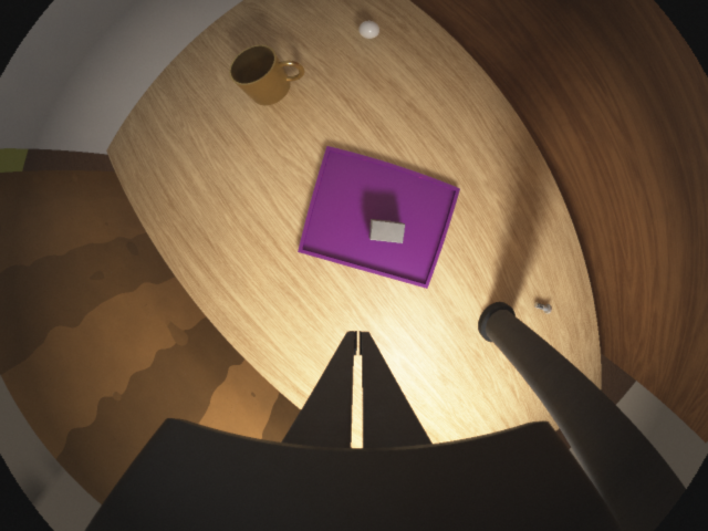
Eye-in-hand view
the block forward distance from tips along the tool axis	0.26 meters
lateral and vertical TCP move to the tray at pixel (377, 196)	Right by 0.03 meters; up by 0.09 meters
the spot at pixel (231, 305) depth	0.47 meters
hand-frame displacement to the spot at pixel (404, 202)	Right by 0.08 meters; up by 0.08 meters; forward by 0.31 meters
